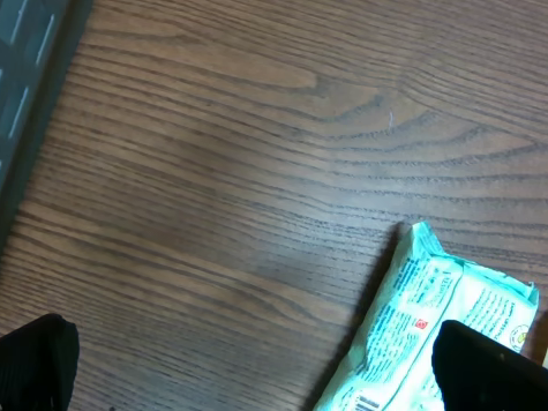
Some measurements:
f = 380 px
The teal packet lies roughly 126 millimeters from the fingertips.
